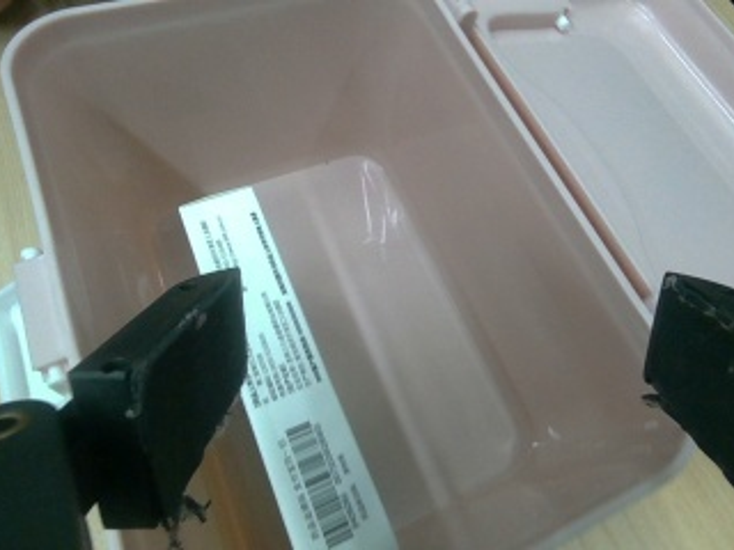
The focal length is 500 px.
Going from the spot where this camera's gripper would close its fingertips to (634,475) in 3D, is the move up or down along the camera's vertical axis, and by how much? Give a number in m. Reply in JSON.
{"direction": "down", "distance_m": 0.053}

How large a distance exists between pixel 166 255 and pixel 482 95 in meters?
0.182

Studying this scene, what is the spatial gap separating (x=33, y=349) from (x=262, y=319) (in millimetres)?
65

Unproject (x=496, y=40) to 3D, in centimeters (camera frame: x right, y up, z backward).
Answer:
(10.3, 18.7, -38.8)

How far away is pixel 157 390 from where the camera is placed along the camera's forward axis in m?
0.067

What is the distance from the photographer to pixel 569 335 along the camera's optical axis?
197 millimetres

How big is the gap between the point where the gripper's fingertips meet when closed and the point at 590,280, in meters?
0.088

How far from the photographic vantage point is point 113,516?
6.9cm

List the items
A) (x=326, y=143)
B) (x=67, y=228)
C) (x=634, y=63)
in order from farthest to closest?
(x=634, y=63), (x=326, y=143), (x=67, y=228)

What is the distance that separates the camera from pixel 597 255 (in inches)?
6.48

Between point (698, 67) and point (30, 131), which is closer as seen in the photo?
point (30, 131)

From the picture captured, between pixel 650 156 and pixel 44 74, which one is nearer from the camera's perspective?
pixel 44 74

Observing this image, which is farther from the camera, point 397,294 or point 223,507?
point 397,294

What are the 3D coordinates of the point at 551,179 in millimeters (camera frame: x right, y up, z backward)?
(67, 34, -176)

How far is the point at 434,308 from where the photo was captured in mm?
281

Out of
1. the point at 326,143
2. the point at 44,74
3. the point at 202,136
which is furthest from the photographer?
the point at 326,143

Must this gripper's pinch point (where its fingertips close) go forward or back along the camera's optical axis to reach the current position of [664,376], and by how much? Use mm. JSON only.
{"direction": "back", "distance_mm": 26}

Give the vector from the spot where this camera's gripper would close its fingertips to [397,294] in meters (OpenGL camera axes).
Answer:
(0.003, -0.005, -0.172)

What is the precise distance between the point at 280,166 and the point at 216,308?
23.2cm

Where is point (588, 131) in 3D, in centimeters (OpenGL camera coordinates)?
(16.4, 10.6, -35.8)

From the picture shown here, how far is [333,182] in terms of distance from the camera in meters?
0.308

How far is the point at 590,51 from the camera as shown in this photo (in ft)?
1.286

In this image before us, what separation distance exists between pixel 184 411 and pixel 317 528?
0.312 ft

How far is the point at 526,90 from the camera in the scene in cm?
37.0

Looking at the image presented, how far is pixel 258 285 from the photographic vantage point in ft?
0.588

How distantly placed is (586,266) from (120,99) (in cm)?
20.5

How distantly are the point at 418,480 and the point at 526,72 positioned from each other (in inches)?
12.07
